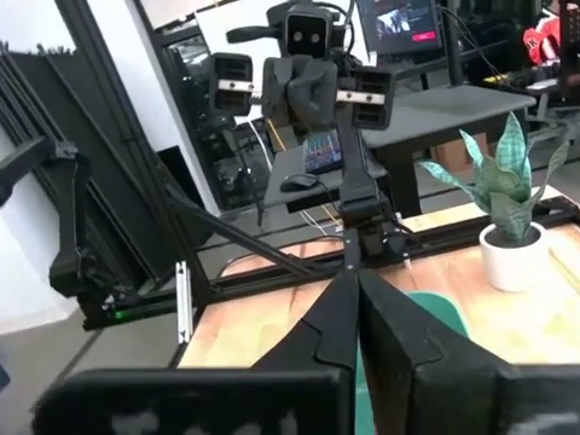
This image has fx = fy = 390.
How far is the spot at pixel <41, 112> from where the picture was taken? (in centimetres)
around 257.3 centimetres

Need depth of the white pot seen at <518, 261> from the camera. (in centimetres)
around 54.1 centimetres

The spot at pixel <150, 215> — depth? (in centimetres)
around 316.4 centimetres

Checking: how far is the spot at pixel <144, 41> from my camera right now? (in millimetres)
around 3340 millimetres

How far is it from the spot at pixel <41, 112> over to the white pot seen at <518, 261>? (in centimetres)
around 286.7 centimetres

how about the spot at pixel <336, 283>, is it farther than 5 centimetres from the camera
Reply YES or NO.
YES

